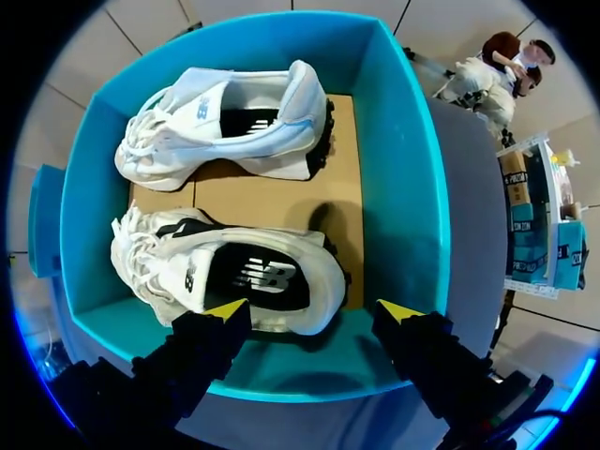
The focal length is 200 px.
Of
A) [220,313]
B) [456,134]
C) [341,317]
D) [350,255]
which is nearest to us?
[220,313]

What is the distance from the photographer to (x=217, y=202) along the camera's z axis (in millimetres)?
218

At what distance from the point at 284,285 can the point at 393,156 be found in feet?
0.473

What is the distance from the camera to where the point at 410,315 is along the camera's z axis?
3.33 inches

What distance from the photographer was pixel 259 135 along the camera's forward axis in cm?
13.0

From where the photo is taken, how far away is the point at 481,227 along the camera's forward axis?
0.239 m

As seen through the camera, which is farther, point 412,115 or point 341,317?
point 341,317

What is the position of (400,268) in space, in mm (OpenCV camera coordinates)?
(65, 28, 136)

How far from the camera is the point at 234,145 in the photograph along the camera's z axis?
0.133 m

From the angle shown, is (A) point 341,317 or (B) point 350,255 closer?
(A) point 341,317

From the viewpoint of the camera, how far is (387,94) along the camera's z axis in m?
0.126

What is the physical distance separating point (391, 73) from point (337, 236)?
17.6cm

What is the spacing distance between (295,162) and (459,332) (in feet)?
1.186

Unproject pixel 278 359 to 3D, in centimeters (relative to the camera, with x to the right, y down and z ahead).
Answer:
(-2.6, 9.6, 12.3)

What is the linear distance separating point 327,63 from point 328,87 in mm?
47

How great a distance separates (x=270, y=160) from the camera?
182 millimetres

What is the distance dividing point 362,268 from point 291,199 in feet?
0.376

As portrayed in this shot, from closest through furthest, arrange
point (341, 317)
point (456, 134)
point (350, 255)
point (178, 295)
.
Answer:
point (178, 295) → point (341, 317) → point (350, 255) → point (456, 134)

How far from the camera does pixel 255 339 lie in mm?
152

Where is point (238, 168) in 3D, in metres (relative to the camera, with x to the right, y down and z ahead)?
(-0.091, -0.076, 0.219)

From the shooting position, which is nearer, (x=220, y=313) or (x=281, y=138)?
(x=220, y=313)

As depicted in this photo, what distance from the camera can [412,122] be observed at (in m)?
0.103

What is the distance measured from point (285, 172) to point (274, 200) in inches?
1.41
